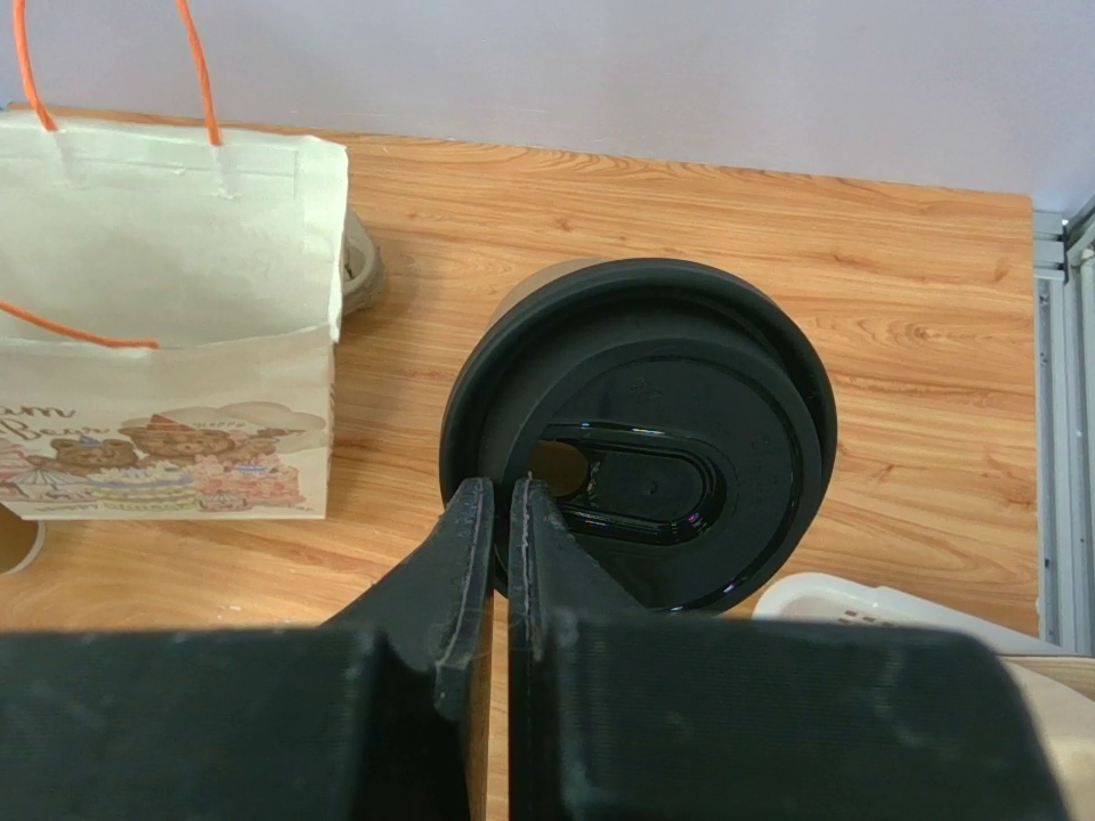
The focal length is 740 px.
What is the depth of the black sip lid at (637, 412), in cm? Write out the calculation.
True size ≈ 7.8 cm
Edges: (486, 333), (817, 508)
Size in the image = √((817 - 486)² + (508 - 333)²) = 374 px
Depth = focal length · true size / size in the image = 740 · 7.8 / 374 = 15.4 cm
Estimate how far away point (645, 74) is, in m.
0.621
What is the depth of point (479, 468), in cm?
15.4
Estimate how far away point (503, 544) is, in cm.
10.4
